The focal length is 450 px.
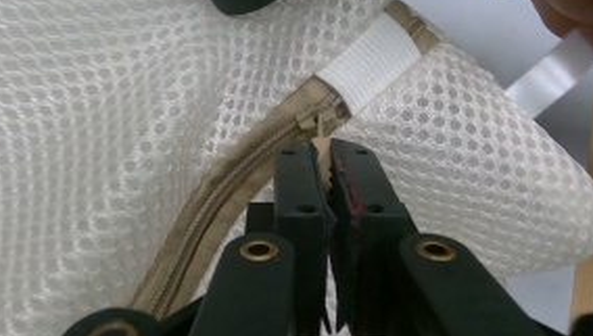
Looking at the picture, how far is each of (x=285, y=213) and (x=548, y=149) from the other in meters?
0.098

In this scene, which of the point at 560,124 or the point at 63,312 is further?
the point at 560,124

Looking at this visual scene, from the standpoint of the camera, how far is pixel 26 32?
12.6 cm

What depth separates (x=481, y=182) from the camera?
14.0 cm

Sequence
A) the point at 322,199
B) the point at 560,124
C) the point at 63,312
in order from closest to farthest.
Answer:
the point at 322,199 < the point at 63,312 < the point at 560,124

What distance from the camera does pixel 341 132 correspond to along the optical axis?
14.2cm

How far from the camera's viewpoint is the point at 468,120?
138mm

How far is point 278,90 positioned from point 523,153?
0.076 metres

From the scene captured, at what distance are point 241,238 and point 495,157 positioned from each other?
95mm

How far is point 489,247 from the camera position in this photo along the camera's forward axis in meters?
0.150

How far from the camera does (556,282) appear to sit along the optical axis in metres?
0.183

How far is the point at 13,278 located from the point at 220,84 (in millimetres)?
84

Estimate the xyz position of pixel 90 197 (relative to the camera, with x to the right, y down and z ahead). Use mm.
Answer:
(-62, 9, 135)

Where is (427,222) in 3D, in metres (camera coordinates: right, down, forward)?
(0.041, 0.017, 0.145)

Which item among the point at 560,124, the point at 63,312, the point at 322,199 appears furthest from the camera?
the point at 560,124

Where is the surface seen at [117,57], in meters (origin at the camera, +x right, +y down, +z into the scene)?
(-0.054, -0.034, 0.134)

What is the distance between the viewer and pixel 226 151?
146 millimetres

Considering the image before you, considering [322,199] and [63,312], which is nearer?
[322,199]

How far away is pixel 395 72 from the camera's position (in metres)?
0.139

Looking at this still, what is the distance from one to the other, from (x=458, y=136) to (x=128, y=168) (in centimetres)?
10.1

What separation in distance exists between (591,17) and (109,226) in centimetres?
15.5

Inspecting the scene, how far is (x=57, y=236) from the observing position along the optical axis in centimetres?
13.2
